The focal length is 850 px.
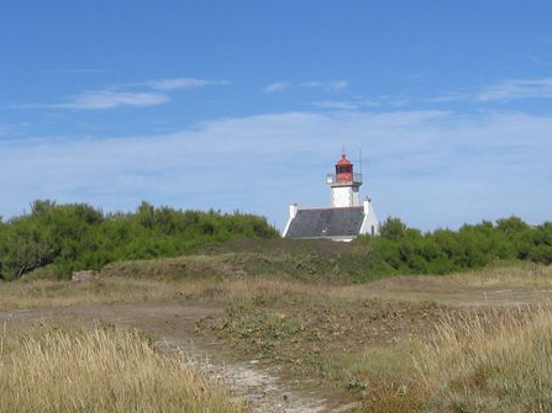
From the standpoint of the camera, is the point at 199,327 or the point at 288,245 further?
the point at 288,245

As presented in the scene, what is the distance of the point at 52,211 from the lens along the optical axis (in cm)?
5665

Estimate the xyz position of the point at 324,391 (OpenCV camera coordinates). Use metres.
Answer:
(0.66, 2.51, 11.54)

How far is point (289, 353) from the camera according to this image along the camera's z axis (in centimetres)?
1489

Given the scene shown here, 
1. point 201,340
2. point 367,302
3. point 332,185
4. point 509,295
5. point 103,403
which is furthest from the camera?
point 332,185

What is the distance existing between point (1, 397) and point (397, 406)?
13.6ft

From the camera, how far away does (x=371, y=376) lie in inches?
449

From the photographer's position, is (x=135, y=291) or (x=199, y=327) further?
(x=135, y=291)

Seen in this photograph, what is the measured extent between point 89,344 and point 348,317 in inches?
396

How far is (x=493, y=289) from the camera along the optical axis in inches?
1340

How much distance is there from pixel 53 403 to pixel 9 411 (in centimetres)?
37

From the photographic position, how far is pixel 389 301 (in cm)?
2537

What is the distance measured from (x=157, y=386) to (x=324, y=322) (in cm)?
1045

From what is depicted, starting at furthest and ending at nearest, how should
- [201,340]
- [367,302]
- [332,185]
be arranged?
[332,185]
[367,302]
[201,340]

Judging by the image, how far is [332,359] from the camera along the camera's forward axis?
13.8m

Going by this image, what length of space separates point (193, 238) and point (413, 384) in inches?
1784

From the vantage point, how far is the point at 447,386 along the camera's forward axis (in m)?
9.42

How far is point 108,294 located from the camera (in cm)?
3221

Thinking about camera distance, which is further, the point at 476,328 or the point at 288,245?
the point at 288,245

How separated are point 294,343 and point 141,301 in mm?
14512

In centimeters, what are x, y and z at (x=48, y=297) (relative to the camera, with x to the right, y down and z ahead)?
(-823, 332, 3169)

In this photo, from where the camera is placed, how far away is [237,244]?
48.8m

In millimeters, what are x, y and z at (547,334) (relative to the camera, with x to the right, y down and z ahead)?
(3209, 1521, 9915)
